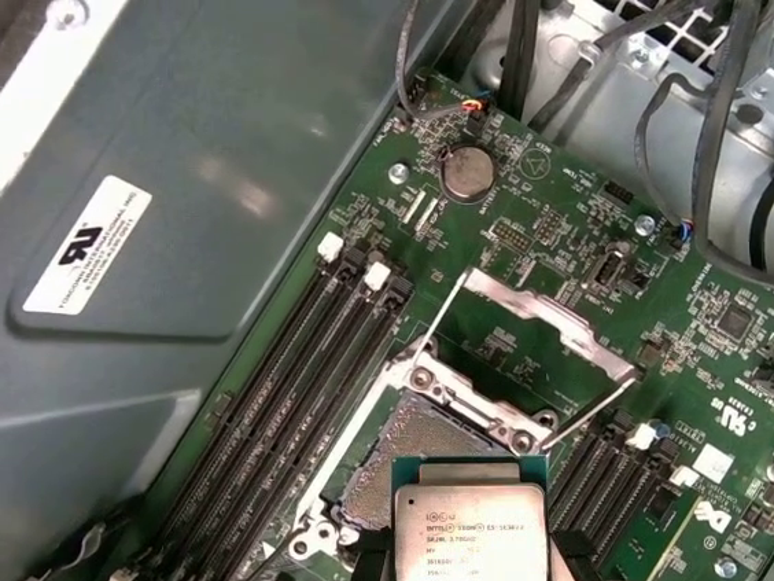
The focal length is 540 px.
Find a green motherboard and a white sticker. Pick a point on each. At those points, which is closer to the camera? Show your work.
Green motherboard: at (739, 390), depth: about 21.7 cm
White sticker: at (104, 225), depth: about 10.7 cm
Compare the depths: 10.7 < 21.7
Closer to the camera: white sticker
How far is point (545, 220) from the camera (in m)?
0.218
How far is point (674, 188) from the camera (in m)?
0.233
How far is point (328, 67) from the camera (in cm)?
15.5
